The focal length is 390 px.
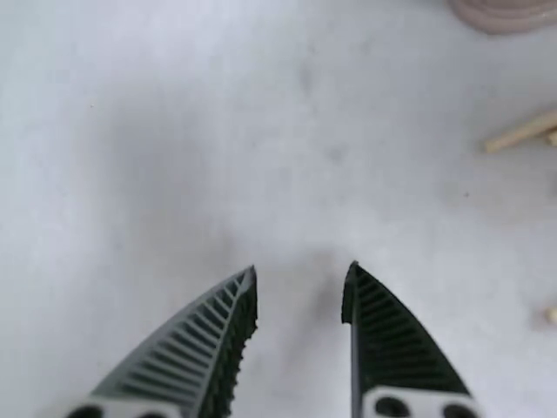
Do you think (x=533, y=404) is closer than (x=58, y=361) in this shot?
Yes

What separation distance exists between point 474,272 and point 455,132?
0.048 meters

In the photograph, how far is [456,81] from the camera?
138mm

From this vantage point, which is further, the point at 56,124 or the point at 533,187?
the point at 56,124

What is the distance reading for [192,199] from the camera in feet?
0.518

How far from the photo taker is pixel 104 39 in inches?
6.78

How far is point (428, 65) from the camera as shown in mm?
140

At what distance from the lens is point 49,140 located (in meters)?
0.178

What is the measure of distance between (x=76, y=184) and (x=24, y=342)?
0.234 ft

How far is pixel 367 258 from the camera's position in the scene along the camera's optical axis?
0.139 metres

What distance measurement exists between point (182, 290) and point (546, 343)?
4.95 inches

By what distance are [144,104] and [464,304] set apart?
14.5cm

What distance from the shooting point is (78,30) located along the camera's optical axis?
6.93 inches

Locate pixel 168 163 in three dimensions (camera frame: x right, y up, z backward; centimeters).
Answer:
(-4.4, 1.9, -15.9)

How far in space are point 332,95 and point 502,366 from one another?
10.9 centimetres

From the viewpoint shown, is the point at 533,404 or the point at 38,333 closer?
the point at 533,404

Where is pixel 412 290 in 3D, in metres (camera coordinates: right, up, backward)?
(0.046, -0.027, -0.135)

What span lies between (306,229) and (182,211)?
0.051m

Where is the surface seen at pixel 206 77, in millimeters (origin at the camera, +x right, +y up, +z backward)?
(-29, 54, -161)

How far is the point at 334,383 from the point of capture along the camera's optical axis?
138 mm

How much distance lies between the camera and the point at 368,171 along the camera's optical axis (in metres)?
0.142
